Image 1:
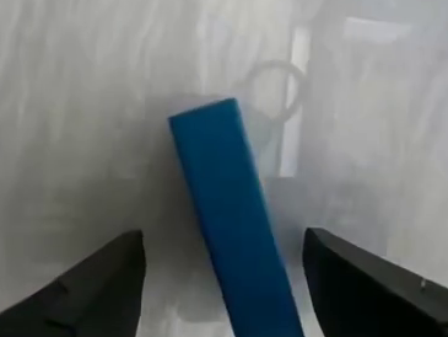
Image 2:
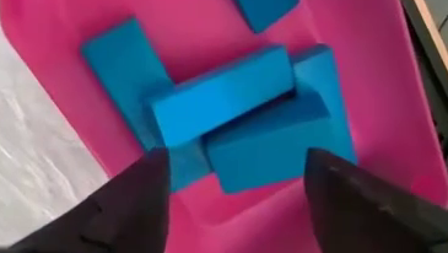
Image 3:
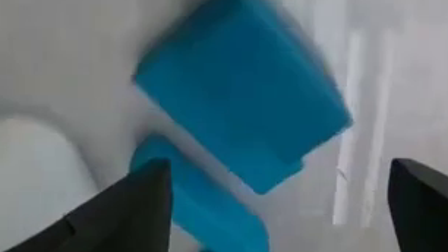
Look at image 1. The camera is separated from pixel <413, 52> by 12.0 cm.
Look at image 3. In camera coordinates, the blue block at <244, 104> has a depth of 16.8 cm.
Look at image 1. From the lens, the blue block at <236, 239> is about 8.9 cm away.
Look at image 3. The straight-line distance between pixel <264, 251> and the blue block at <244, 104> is 8.1 cm.
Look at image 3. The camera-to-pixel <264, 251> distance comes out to 21.7 cm.
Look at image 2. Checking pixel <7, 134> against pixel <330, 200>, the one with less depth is pixel <330, 200>.
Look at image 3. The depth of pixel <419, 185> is 9.1 cm.
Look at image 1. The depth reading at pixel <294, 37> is 11.5 cm.
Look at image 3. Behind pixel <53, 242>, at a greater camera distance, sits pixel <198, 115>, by 10.2 cm.
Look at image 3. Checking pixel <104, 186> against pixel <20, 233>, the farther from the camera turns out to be pixel <104, 186>.
